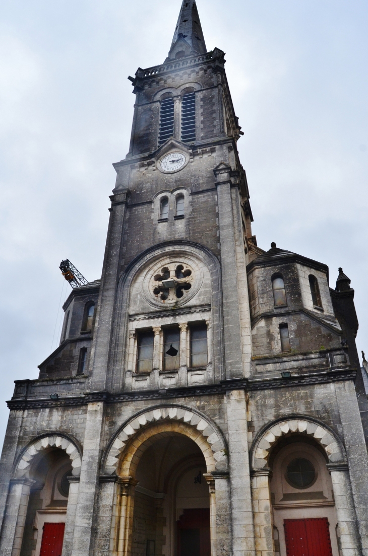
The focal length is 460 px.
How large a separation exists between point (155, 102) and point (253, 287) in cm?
1553

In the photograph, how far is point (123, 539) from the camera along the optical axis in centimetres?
1708

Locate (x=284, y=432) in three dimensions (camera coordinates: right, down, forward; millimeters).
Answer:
(3670, 5657, 16641)

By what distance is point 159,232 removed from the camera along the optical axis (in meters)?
23.6

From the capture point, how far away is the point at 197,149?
25.9m

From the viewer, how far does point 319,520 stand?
16.7 meters

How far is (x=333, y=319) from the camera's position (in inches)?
873

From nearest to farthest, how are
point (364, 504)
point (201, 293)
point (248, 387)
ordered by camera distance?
point (364, 504) < point (248, 387) < point (201, 293)

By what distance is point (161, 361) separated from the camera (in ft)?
66.0

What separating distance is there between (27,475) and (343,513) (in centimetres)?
1236

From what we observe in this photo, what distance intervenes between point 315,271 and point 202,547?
46.0ft

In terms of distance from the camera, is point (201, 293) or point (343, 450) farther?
point (201, 293)

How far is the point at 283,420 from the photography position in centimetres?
1678

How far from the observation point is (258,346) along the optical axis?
20.4 m

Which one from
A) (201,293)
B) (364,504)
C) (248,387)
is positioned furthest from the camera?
(201,293)

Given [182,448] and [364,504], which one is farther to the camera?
[182,448]

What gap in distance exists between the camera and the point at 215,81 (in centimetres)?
2936

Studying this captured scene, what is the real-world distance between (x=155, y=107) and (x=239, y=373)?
2007 centimetres

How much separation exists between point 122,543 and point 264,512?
557cm

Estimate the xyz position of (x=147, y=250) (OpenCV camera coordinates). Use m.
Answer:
(-1.83, -1.39, 23.12)

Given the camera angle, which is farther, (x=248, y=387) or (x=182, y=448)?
(x=182, y=448)

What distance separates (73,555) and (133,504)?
2782mm

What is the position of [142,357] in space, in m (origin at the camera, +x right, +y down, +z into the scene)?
(-1.91, 3.68, 20.98)
